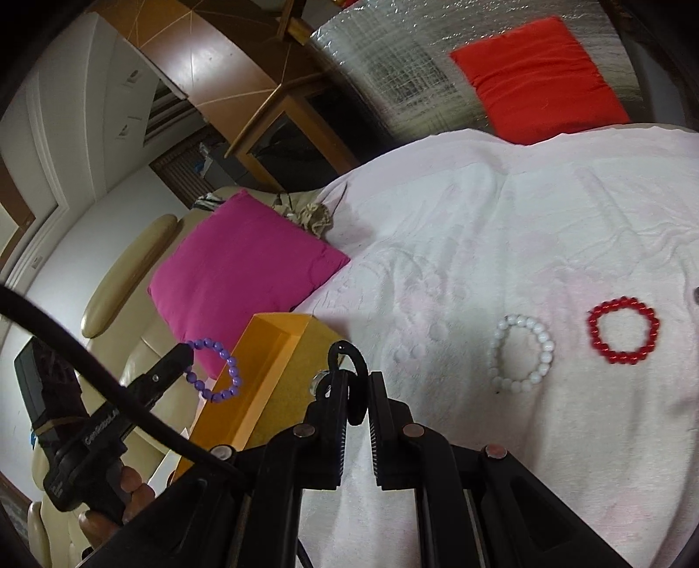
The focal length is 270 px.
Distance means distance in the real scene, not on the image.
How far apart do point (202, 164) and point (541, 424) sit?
501.1 centimetres

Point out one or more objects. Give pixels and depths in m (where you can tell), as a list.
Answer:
- red bead bracelet (622,329)
- towel (480,218): 0.325 m
- white bead bracelet (522,354)
- orange box (271,362): 0.423 m
- pink cushion (245,261): 0.498 m
- red cushion (537,74)

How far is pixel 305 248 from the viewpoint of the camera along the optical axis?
20.65 inches

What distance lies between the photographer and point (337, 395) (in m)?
0.104

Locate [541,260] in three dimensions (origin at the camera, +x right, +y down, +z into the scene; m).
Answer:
(0.185, -0.048, 0.216)

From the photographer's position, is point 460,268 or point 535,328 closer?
point 535,328

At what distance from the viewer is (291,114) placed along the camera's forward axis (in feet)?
2.236

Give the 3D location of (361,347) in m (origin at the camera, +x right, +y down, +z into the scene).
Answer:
(0.009, 0.044, 0.303)

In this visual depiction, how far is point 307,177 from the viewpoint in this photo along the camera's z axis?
2.998ft

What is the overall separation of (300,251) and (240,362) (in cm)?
24.2

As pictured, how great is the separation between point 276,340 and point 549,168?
545mm

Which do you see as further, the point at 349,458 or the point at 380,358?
the point at 380,358

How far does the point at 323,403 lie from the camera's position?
101 millimetres

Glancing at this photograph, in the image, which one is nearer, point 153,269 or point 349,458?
point 349,458

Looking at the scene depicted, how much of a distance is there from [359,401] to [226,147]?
15.420ft

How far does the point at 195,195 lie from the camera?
3.655m

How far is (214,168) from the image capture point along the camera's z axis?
3450 mm

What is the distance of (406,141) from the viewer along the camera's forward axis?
0.838 meters
